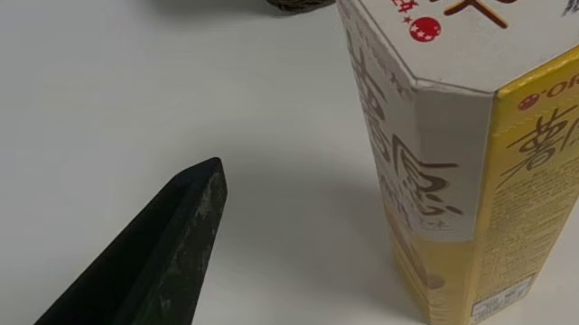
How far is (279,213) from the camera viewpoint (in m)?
0.336

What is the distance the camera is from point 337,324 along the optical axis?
0.982 feet

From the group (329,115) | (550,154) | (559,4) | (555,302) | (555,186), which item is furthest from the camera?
(329,115)

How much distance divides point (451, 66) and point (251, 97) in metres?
0.276

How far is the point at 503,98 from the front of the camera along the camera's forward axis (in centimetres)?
10.3

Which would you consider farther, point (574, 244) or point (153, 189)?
point (153, 189)

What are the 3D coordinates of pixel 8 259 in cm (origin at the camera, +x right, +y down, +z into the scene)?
(-15.7, 5.6, 35.9)

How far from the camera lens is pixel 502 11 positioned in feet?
0.356

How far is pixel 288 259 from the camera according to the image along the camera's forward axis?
32.2 centimetres

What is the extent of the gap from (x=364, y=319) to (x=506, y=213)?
0.157 meters

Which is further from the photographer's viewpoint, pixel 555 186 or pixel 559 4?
pixel 555 186

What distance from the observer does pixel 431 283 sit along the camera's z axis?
0.215m

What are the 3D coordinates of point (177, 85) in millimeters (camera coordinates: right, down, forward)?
(-70, -49, 393)

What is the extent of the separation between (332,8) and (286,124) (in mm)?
92

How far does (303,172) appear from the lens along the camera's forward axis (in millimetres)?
344

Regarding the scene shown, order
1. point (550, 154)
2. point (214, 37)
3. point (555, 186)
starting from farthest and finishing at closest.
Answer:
point (214, 37)
point (555, 186)
point (550, 154)

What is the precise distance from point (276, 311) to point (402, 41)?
0.740 feet

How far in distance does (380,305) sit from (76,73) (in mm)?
256

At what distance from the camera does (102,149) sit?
1.253 ft

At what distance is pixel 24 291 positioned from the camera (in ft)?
1.141

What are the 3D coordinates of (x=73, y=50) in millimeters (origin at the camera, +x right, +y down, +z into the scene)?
(-143, -76, 424)

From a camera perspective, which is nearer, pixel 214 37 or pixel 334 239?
pixel 334 239

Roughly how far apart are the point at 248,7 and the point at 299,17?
0.038 metres
